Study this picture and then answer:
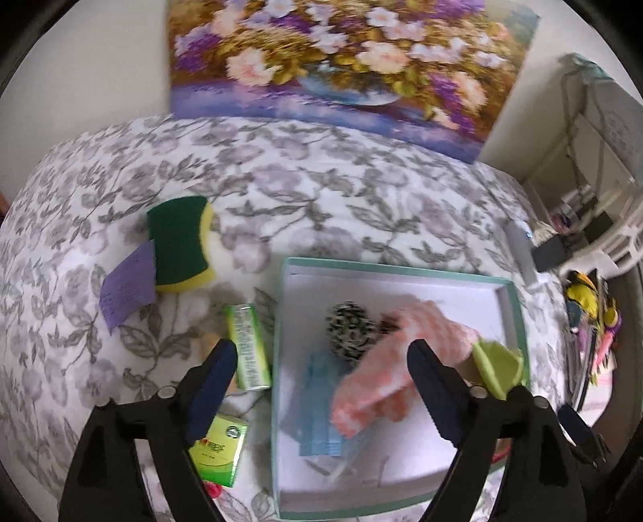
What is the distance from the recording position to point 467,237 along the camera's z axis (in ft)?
1.014

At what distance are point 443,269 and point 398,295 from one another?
0.081 meters

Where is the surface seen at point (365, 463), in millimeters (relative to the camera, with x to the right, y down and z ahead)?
(41, 171, 175)

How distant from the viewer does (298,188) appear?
0.284 m

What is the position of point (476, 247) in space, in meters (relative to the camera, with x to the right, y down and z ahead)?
(0.227, -0.042, 0.305)

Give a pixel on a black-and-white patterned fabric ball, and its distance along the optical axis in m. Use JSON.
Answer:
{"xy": [349, 331], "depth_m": 0.172}

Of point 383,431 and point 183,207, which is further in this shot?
point 183,207

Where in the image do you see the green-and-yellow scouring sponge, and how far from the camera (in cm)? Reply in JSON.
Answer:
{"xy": [183, 241], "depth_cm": 20.8}

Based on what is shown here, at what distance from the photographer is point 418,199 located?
317 mm

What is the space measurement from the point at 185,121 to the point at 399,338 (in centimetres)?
47.3

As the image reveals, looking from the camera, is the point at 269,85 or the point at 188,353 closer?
the point at 188,353

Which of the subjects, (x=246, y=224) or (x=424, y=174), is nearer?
(x=246, y=224)

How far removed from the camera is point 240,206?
0.264 metres

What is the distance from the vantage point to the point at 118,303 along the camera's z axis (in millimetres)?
169

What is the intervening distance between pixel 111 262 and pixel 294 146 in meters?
0.294

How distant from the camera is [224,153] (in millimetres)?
305

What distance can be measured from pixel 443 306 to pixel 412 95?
33.7cm

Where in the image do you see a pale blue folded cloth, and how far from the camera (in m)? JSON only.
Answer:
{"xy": [321, 401], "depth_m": 0.172}

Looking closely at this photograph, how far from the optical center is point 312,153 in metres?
0.325

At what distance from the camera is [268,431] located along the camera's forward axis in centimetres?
18.0
